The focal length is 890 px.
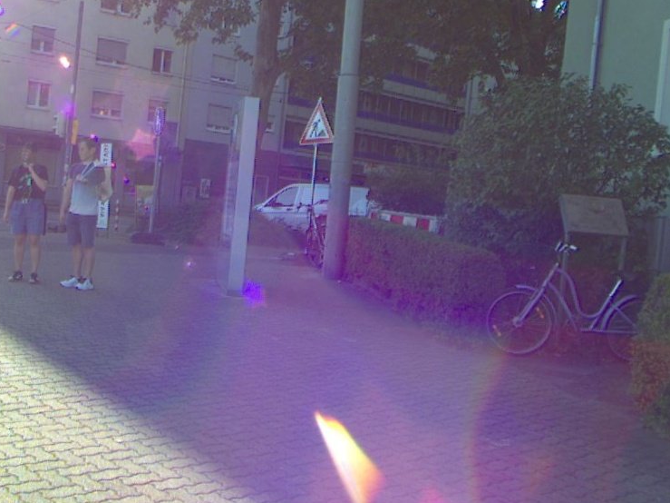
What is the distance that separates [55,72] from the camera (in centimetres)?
4454

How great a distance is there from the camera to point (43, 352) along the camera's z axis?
6.73 meters

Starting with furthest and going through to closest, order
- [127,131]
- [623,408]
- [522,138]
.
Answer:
[127,131], [522,138], [623,408]

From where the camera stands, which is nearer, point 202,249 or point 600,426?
point 600,426

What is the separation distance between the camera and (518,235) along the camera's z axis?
10.3m

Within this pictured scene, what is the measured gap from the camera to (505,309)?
9.31m

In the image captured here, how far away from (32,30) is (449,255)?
3936cm

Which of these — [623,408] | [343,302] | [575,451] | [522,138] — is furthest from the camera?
[343,302]

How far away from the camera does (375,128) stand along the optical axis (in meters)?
62.5

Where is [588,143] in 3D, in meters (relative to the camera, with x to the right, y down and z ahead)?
(2.53, -1.07, 9.88)

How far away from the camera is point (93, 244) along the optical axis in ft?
33.5

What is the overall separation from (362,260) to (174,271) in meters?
2.75

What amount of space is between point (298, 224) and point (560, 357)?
16.7 m

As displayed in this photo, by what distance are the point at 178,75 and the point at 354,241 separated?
37.8 meters

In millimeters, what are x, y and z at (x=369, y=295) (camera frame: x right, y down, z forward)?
(425, 588, 12856)

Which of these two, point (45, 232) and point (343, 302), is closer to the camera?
point (45, 232)

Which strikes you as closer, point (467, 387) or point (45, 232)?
point (467, 387)

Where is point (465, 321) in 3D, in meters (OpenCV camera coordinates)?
(1.23, 0.66, 9.24)

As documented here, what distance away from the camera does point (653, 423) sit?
6658 millimetres

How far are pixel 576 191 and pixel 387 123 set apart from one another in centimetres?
5417

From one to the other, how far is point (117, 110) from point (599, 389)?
4241cm

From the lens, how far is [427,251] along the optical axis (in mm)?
10009

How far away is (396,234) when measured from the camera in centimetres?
1148
